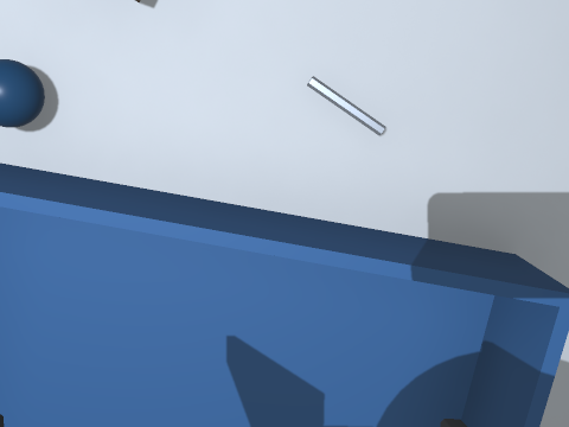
What's the distance from my viewpoint to the ball seen at (7, 93)? Use cm. Just the number.
23.6
How far apart are the ball seen at (7, 93) and the surface at (68, 405) in real space, point to point? Use cm. Just the number.
17.3
How far is the surface at (500, 10) from me, looking through this camera? Use cm. Just the number.
25.6
Depth reading at the surface at (121, 273)? Use cm. Just the number.
28.0
does the surface at (517, 39) sit further than 40 cm away from the lens
Reply YES or NO.
NO.
